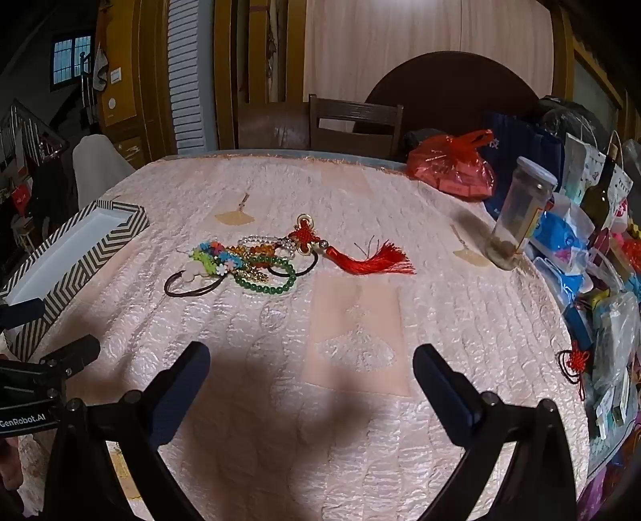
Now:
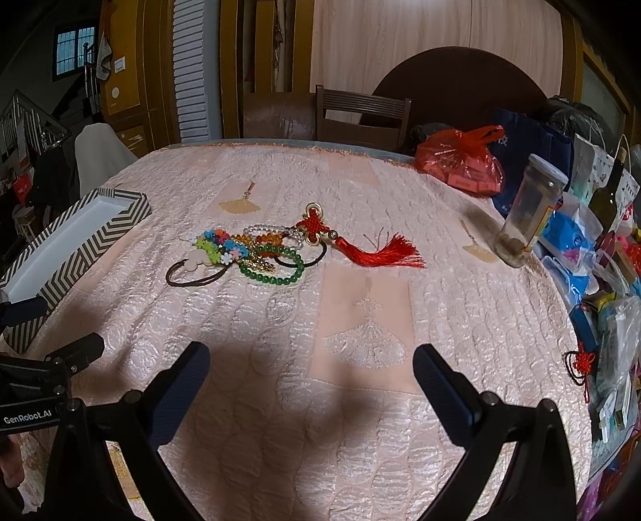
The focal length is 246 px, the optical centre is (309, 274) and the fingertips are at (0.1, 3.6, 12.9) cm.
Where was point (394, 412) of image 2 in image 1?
[383, 414]
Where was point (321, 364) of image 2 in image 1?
[313, 369]
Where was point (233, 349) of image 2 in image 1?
[229, 355]
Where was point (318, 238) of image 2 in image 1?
[310, 248]
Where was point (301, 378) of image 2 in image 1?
[293, 381]
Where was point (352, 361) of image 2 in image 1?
[342, 365]
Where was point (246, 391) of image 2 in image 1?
[242, 395]
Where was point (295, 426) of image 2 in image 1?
[288, 428]
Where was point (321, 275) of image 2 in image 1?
[312, 284]
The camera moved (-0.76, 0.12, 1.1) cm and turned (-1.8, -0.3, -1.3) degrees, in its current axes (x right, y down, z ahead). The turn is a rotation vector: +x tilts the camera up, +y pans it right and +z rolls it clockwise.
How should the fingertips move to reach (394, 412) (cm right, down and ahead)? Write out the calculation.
In image 1: (383, 414)
Lens distortion: too large to triangulate
Estimated depth ≈ 16.2 cm
Right of the camera ≈ 6.6 cm
Down from the camera ≈ 10.9 cm
Offset = (right, down, depth) - fingertips = (6.6, 10.9, 16.2) - (0.1, 3.6, 12.9) = (6.5, 7.3, 3.3) cm
Would closing now pinch that exact spot? no
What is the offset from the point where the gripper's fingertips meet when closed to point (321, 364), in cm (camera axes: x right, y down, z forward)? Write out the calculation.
In image 1: (313, 369)
Lens distortion: small
Without the rotation = (313, 369) rotated by (1.8, 0.3, 1.3) degrees = (312, 360)
Disparity in x = 312 - 321 = -9 px, too small to triangulate
Estimated depth ≈ 19.2 cm
Right of the camera ≈ 1.0 cm
Down from the camera ≈ 7.4 cm
Offset = (right, down, depth) - fingertips = (1.0, 7.4, 19.2) - (0.1, 3.6, 12.9) = (0.9, 3.8, 6.3) cm
Would closing now pinch that exact spot? no
